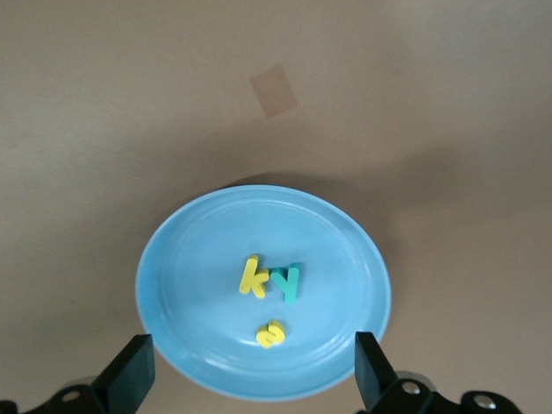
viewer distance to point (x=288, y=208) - 25.3 centimeters
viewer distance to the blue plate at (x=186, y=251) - 26.5 centimeters
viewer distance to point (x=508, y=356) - 30.2 centimeters
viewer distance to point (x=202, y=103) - 23.8 centimeters
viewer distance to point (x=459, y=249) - 26.9 centimeters
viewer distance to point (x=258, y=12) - 21.8 centimeters
